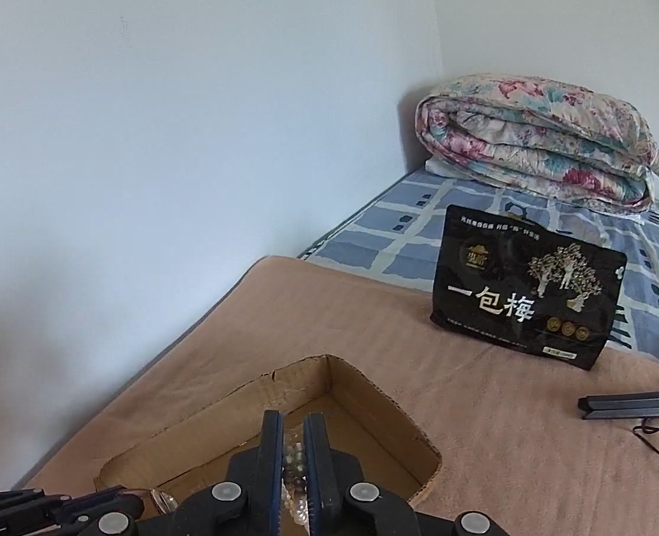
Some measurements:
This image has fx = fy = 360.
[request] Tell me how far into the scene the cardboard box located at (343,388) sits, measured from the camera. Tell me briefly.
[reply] Roughly 35.4cm from the viewpoint.
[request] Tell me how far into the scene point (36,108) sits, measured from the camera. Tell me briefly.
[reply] Roughly 25.9cm from the viewpoint.
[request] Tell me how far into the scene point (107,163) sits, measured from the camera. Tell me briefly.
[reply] Roughly 35.3cm from the viewpoint.
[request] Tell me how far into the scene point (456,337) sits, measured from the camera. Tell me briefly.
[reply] Roughly 43.8cm from the viewpoint.
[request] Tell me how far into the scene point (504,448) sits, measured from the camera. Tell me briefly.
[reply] Roughly 29.7cm from the viewpoint.
